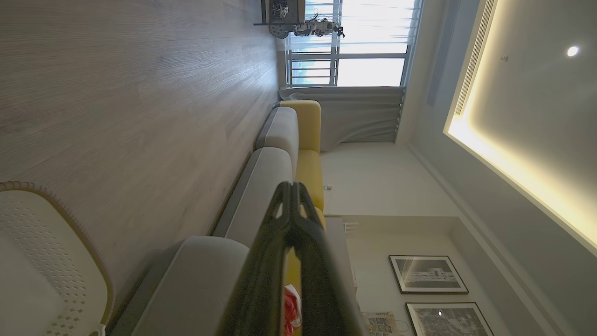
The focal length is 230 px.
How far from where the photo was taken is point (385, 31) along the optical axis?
3532 millimetres

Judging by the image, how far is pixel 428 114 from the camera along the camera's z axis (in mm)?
3730

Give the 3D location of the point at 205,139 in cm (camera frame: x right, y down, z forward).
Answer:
(-44.5, -10.4, 112.1)

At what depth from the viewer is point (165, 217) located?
2.610 ft

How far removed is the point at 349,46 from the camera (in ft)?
12.101

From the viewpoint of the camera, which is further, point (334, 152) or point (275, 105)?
point (334, 152)

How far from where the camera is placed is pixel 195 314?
523 millimetres

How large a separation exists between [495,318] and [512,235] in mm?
805

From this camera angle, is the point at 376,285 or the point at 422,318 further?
the point at 376,285

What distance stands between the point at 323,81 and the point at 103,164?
385.2 centimetres

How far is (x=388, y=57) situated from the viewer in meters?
3.811

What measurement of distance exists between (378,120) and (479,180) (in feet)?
6.055

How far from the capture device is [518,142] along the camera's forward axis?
7.551ft

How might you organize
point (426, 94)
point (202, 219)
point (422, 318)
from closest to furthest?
point (202, 219)
point (422, 318)
point (426, 94)

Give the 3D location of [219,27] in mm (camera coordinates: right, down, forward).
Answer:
(-434, -757, 1276)

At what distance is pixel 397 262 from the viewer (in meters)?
2.332

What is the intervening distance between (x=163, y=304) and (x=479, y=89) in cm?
378.8

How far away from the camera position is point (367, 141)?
13.783ft

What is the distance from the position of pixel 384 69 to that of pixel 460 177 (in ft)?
7.059

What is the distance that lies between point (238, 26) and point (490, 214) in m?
3.077

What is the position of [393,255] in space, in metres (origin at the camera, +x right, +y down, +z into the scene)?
(1.044, 1.013, 2.411)

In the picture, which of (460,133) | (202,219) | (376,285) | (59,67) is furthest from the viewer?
(460,133)

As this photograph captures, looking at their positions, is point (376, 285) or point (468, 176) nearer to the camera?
point (376, 285)
